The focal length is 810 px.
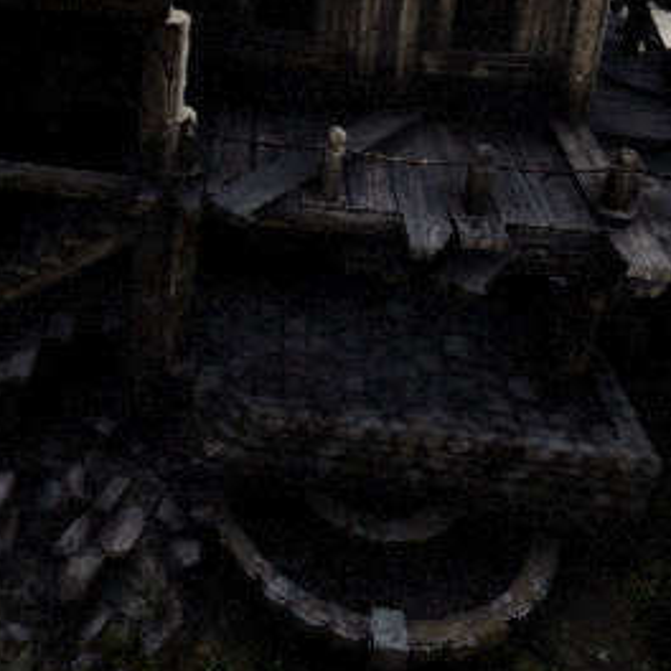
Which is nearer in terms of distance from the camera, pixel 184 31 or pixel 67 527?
pixel 184 31

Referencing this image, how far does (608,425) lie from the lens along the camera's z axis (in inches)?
406

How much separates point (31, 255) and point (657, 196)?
7217 millimetres

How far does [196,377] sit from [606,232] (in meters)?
4.75

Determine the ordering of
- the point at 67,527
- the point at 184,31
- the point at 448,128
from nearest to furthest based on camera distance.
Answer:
the point at 184,31, the point at 67,527, the point at 448,128

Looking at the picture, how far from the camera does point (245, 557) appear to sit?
31.1 feet

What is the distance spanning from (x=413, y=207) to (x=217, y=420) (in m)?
3.35

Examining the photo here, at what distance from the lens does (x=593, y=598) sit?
34.6 feet

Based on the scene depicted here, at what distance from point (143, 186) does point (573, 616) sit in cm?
660

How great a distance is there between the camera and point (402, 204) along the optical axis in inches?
352

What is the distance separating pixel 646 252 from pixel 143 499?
599 cm

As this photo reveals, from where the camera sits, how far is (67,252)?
28.9ft

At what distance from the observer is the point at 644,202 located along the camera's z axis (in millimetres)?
10115

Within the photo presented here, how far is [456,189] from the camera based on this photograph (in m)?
9.36

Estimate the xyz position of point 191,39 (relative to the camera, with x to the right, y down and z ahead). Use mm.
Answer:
(-1747, -3666, 9507)

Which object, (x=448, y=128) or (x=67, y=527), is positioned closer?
(x=67, y=527)

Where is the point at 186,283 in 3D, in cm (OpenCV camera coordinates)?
(-171, -61, 922)

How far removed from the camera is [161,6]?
23.8 ft

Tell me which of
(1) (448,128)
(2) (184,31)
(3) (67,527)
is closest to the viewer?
(2) (184,31)

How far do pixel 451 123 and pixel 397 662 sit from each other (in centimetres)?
612

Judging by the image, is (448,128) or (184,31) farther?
(448,128)

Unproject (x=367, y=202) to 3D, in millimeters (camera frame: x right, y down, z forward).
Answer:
(306, -1463, 8854)

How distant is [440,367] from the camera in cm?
1078
